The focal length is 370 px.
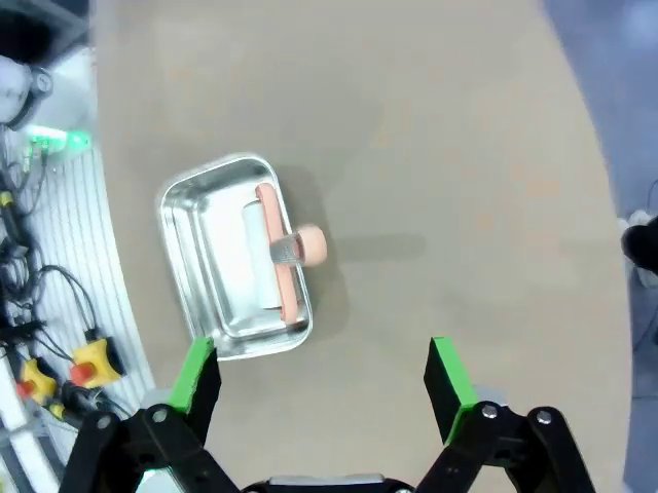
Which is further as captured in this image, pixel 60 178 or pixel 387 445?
pixel 60 178

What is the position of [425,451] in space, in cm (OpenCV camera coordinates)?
(10.9, 23.0, 37.9)

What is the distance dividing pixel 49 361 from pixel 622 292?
1.023m

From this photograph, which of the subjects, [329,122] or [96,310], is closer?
[329,122]

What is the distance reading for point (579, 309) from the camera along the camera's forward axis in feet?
1.134

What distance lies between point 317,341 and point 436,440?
180mm

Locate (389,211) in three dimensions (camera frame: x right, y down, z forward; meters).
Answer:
(0.060, -0.042, 0.374)

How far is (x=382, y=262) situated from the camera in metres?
0.377

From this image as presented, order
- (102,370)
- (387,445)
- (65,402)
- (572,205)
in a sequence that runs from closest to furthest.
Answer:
1. (572,205)
2. (387,445)
3. (102,370)
4. (65,402)

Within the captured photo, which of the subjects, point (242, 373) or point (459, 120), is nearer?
point (459, 120)

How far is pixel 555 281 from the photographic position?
35.0 cm

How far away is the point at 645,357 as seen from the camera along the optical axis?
102.2cm

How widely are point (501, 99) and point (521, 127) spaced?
0.125 feet

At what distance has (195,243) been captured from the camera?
1.286ft

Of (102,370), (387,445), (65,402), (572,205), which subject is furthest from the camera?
(65,402)

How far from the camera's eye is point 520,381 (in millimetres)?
360

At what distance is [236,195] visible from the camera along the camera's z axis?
1.297 feet

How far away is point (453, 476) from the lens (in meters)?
0.071

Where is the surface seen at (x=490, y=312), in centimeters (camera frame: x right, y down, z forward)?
(16.8, 6.3, 36.2)

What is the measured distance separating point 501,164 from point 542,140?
5.9cm

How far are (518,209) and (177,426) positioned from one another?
14.51 inches

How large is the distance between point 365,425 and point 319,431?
0.178 ft

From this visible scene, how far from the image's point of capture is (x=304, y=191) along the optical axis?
15.22 inches
